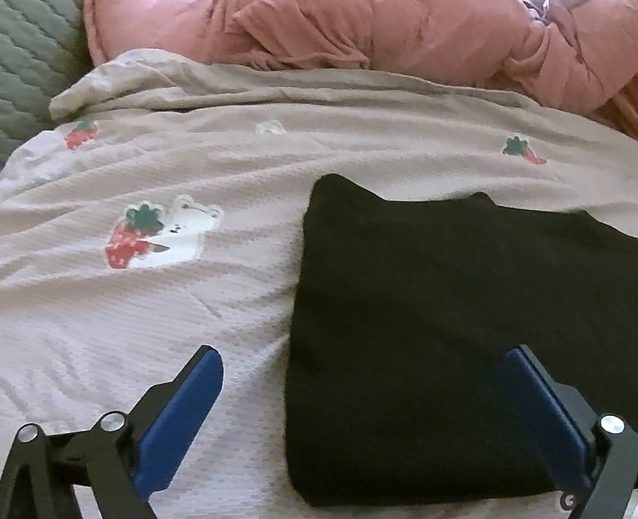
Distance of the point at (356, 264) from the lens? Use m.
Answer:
Around 0.213 m
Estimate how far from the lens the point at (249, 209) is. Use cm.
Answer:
Around 27.6 cm
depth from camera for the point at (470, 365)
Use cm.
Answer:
Around 15.8 cm
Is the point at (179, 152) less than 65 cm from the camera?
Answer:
Yep
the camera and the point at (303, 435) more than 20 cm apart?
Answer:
Nope
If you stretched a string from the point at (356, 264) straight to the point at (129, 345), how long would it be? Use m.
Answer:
Around 0.150 m
